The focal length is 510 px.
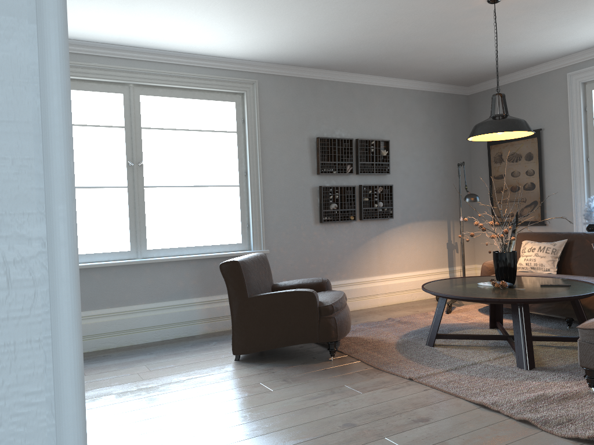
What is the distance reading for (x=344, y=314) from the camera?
4043 millimetres

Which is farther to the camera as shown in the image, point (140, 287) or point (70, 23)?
point (140, 287)

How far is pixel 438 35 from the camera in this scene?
4.79 metres

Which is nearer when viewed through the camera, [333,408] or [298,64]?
[333,408]

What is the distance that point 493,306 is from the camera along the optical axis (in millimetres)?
4587

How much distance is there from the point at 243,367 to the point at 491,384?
5.69ft

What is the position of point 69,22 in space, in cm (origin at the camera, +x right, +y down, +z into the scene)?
(-181, -157, 411)

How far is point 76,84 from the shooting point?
4.60 m

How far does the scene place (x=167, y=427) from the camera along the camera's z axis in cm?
277

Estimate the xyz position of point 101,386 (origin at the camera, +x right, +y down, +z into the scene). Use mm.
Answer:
(-1347, 1151, 3540)

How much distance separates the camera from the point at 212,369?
3.81 m

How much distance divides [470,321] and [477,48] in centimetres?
275

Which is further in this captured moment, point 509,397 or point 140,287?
point 140,287

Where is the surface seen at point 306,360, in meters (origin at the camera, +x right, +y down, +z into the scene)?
(0.07, 1.08, 3.94)

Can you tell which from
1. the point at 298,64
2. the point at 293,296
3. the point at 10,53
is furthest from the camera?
the point at 298,64

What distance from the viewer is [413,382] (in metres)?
3.33

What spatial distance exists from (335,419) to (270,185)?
3.10m

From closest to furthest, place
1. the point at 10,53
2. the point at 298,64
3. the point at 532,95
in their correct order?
1. the point at 10,53
2. the point at 298,64
3. the point at 532,95

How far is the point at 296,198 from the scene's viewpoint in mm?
5628

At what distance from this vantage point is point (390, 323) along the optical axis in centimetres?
499

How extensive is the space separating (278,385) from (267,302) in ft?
2.36

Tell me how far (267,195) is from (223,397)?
2.64 m

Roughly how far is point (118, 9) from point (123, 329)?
2717 millimetres
